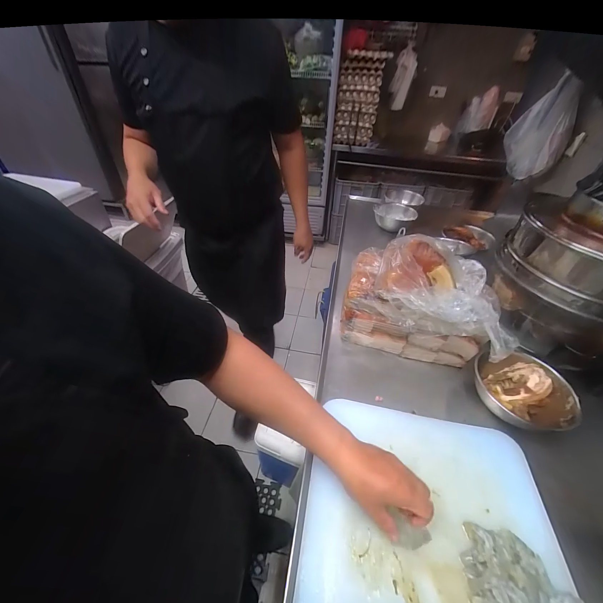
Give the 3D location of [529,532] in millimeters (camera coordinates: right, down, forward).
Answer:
(317, 321, 387)

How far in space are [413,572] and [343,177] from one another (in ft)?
8.221

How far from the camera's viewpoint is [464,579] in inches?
13.87

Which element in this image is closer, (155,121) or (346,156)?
(155,121)

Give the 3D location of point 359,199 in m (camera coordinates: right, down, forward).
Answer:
(0.278, -0.487, 1.324)

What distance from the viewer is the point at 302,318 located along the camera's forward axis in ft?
6.276

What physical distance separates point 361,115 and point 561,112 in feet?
5.400

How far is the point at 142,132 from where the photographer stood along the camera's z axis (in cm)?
85.2

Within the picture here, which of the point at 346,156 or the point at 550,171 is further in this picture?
the point at 346,156

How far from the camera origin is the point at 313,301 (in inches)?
76.18

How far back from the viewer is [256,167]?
84.2cm

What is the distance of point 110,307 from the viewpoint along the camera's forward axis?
0.191m

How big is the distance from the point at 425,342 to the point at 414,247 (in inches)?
8.01

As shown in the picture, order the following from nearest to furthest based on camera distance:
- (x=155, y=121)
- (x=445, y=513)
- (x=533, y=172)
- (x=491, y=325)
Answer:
1. (x=445, y=513)
2. (x=491, y=325)
3. (x=155, y=121)
4. (x=533, y=172)

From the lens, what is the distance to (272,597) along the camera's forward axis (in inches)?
35.90

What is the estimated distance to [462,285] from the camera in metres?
0.550

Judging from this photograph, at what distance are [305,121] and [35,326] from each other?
2.826 meters

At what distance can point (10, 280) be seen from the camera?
0.528 ft

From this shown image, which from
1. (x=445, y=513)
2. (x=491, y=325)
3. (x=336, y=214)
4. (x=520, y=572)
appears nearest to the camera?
(x=520, y=572)

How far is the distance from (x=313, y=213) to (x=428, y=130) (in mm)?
1165

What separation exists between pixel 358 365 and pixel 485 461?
315 mm

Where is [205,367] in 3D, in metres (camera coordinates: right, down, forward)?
(-0.118, 0.082, 0.345)

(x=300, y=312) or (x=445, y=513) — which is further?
(x=300, y=312)
